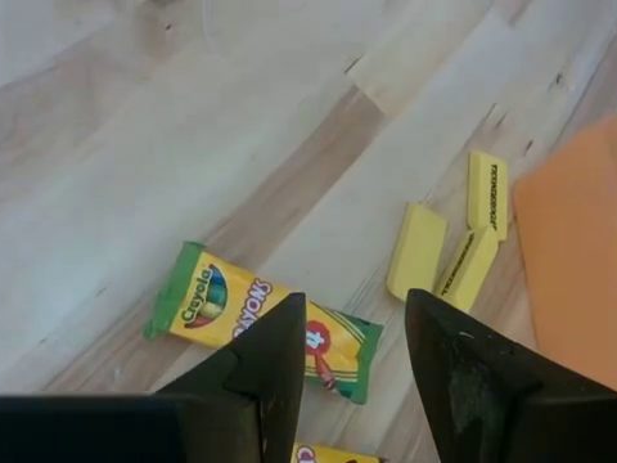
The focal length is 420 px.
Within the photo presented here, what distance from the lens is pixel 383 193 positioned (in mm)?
228

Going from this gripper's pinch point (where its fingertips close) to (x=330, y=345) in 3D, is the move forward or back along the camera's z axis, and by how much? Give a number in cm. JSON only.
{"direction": "forward", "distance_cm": 6.7}

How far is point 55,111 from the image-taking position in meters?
0.18

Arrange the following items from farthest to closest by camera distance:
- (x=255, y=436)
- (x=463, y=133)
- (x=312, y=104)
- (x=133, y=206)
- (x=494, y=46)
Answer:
(x=494, y=46) → (x=463, y=133) → (x=312, y=104) → (x=133, y=206) → (x=255, y=436)

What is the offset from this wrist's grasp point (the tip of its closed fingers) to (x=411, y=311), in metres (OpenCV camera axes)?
(0.011, -0.001, -0.009)

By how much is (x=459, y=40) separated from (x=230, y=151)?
0.612 feet

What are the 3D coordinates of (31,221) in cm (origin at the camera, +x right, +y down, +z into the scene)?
(-11.0, -0.4, 16.8)

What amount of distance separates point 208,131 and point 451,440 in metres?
0.17

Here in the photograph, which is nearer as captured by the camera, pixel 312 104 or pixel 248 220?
pixel 248 220

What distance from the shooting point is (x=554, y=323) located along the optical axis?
225 mm

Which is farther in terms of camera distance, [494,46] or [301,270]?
[494,46]

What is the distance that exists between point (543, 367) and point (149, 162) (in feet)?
0.57

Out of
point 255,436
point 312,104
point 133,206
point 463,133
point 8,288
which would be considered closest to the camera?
point 255,436

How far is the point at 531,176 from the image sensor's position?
0.25m

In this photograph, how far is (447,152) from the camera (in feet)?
0.83

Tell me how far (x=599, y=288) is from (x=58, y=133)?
0.26 m

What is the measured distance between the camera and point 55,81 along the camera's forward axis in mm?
185

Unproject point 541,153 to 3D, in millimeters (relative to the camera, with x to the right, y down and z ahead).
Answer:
(162, -54, 282)

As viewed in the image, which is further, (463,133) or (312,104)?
(463,133)

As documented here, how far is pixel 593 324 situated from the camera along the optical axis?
20.1 cm

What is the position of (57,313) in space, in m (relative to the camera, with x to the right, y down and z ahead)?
(-0.097, 0.032, 0.162)

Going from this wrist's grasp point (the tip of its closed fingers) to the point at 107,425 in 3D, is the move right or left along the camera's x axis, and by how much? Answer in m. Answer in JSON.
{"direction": "left", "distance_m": 0.031}

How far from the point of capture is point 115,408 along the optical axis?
3.5cm

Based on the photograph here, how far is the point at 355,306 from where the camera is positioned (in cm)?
20.5

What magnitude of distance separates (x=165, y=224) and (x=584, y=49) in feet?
1.17

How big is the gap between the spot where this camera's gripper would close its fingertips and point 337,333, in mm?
73

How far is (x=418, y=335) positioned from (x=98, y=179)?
0.15 m
